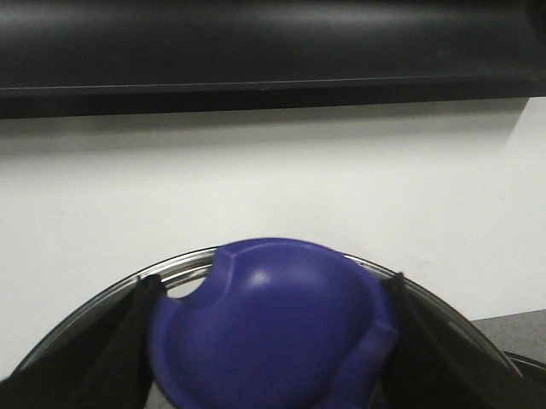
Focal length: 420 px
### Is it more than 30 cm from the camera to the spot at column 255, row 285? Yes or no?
No

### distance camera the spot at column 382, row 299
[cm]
10.4

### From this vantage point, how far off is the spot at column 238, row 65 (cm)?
34.0

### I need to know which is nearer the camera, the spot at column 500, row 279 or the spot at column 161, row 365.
spot at column 161, row 365

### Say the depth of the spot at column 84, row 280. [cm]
42.9

